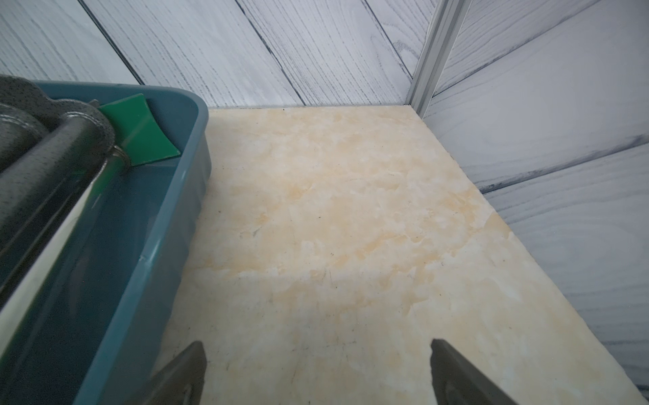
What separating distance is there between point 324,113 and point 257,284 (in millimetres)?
265

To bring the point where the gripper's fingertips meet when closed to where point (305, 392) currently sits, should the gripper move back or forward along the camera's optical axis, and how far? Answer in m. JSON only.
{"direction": "forward", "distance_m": 0.048}

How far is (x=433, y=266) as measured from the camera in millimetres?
204

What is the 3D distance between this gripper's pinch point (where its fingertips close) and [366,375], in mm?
81

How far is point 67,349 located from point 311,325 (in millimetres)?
156

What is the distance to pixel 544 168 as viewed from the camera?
0.252 meters

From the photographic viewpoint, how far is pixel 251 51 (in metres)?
0.329

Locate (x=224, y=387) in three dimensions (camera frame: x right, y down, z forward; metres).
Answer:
(-0.059, 0.102, 0.141)

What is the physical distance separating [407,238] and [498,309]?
0.087 metres

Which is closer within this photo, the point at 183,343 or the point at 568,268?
the point at 183,343

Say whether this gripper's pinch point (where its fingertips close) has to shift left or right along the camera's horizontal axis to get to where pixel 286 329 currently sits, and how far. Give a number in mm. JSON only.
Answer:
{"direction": "left", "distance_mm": 25}

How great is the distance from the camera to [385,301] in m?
0.181

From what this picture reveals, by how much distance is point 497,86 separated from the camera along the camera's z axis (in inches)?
11.69

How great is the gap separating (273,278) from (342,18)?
0.345 meters

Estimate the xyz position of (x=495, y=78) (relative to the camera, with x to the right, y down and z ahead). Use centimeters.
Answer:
(23.0, -16.5, 30.0)

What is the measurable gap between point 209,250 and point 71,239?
0.275ft

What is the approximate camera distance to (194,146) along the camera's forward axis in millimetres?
165

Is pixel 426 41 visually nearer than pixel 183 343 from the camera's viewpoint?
No

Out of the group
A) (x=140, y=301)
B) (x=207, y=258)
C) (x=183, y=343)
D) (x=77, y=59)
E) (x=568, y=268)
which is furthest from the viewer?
(x=77, y=59)

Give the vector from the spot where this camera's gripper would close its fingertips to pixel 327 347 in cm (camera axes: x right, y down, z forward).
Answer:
(0.4, 3.8, 6.4)

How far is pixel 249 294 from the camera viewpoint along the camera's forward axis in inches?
6.93

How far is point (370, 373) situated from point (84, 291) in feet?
0.696

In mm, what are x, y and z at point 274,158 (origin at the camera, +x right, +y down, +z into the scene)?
(-55, -60, 275)

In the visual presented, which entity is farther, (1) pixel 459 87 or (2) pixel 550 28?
(1) pixel 459 87

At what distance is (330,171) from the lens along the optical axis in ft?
0.882

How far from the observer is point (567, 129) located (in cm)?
23.3

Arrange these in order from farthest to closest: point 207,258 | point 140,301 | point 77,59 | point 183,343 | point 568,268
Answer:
point 77,59, point 568,268, point 207,258, point 183,343, point 140,301
